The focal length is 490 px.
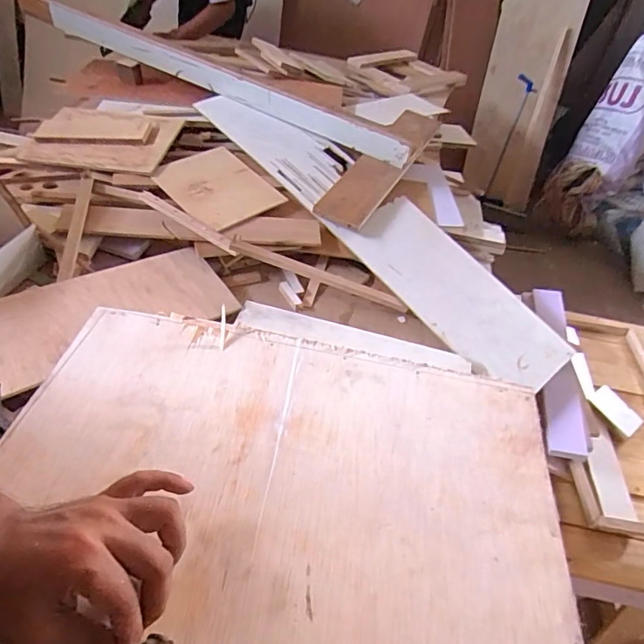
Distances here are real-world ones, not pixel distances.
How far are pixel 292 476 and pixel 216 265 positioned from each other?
0.725 meters

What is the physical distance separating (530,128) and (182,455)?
8.503 feet

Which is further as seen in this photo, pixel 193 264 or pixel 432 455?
pixel 193 264

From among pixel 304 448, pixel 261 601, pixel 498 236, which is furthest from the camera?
pixel 498 236

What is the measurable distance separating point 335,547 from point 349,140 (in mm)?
1071

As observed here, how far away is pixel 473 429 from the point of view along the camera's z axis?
0.476m

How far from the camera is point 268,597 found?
35.1cm

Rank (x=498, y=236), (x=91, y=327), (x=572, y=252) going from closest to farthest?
1. (x=91, y=327)
2. (x=498, y=236)
3. (x=572, y=252)

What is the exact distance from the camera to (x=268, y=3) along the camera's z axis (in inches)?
88.70

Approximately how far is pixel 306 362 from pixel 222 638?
258mm

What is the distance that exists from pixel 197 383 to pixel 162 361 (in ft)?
0.153

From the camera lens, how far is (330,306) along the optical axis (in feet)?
3.427

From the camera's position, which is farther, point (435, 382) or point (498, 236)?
point (498, 236)

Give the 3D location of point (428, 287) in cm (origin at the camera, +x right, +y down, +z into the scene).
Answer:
(22.6, -7.3, 103.6)

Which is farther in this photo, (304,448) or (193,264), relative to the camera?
(193,264)

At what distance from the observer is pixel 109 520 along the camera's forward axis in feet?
1.036

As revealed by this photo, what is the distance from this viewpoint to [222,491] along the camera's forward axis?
0.404 metres

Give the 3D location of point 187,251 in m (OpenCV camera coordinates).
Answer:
(-0.283, -0.147, 1.020)

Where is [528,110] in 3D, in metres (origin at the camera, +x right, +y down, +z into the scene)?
(1.006, -1.031, 2.370)

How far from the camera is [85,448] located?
41.8cm

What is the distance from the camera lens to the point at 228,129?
4.330 ft

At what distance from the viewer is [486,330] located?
100.9cm

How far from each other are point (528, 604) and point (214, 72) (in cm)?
134.2
